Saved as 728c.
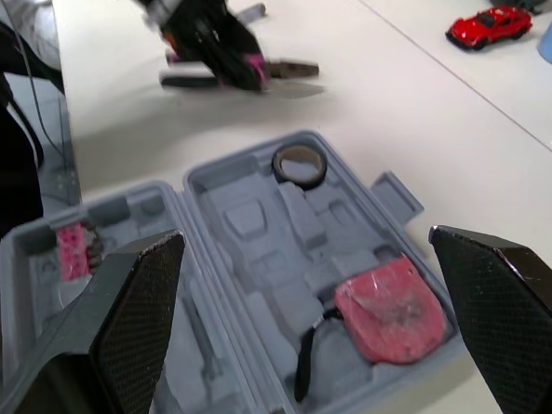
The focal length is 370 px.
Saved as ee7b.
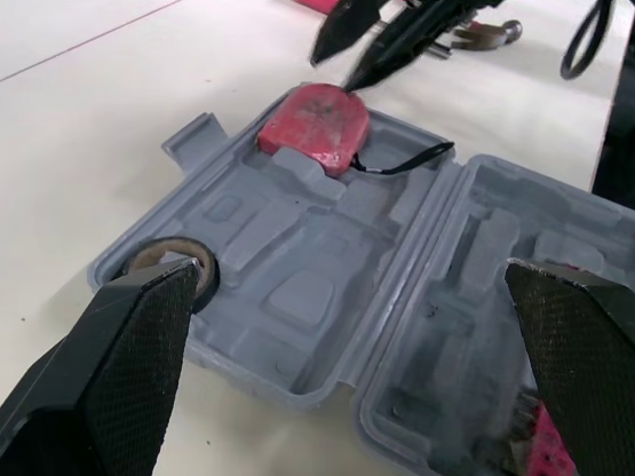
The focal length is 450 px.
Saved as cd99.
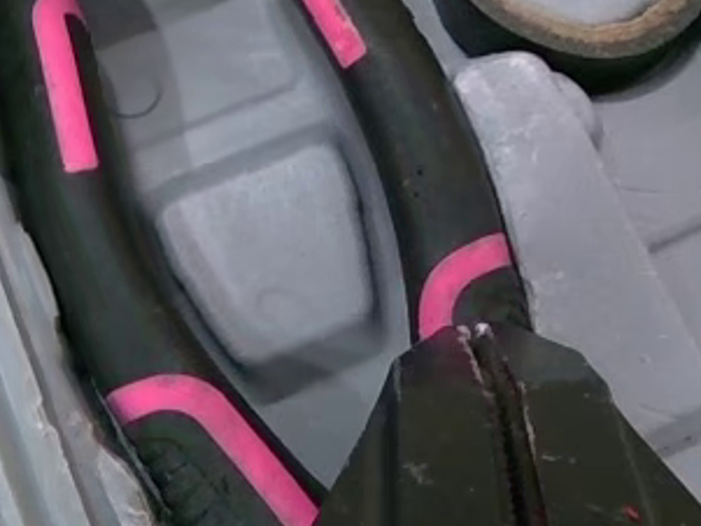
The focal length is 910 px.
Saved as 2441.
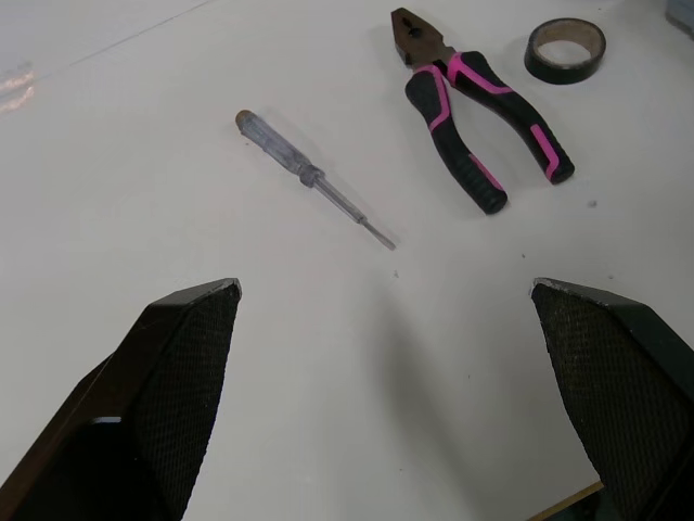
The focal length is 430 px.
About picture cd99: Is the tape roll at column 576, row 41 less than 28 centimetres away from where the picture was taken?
yes
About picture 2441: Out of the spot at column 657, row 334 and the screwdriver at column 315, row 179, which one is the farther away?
The screwdriver at column 315, row 179.
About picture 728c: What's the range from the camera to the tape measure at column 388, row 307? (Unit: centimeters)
It's roughly 21.5 centimetres from the lens.
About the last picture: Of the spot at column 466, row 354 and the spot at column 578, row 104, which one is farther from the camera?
That's the spot at column 578, row 104.
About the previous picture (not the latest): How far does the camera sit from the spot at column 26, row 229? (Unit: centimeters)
That's 11.1 centimetres.
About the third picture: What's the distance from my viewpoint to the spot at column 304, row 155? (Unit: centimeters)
I'd say 12.0 centimetres.
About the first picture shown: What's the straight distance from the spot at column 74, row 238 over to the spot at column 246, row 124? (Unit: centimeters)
About 17.7 centimetres apart.
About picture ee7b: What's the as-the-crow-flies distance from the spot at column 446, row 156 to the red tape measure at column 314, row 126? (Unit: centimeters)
Roughly 8.6 centimetres.
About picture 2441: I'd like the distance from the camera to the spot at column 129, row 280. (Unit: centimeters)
Around 23.7 centimetres.
